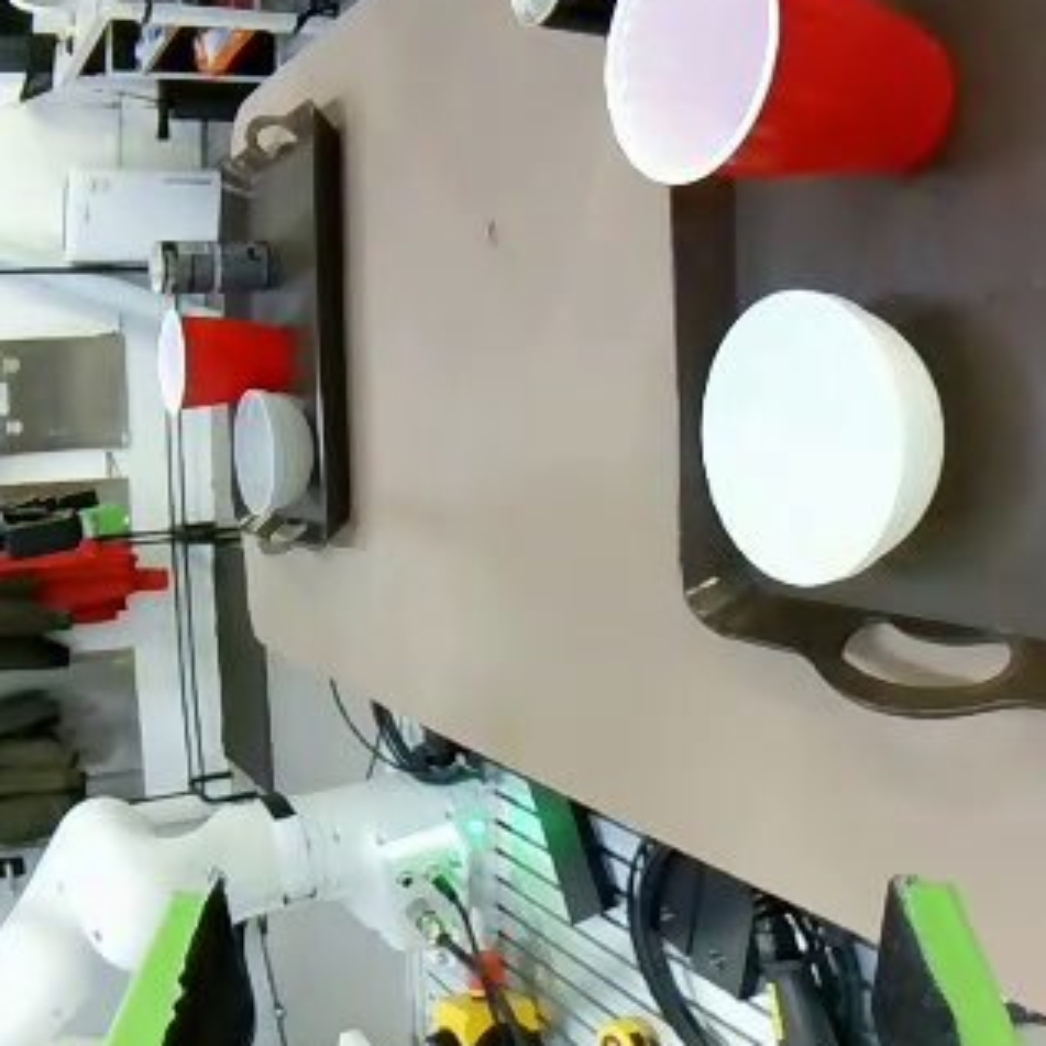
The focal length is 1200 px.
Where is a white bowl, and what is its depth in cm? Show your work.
Location: (823, 410)
Opposite edges: (821, 295), (821, 585)
Size in pixels = 585 - 295 = 290 px
Physical size: about 10.8 cm
Distance = focal length * physical size / size in pixels = 1200 * 10.8 / 290 = 44.7 cm
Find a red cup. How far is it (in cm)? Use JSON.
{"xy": [704, 97], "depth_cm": 41.5}
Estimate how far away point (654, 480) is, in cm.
62.5
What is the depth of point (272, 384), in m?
1.087
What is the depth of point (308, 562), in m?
1.112
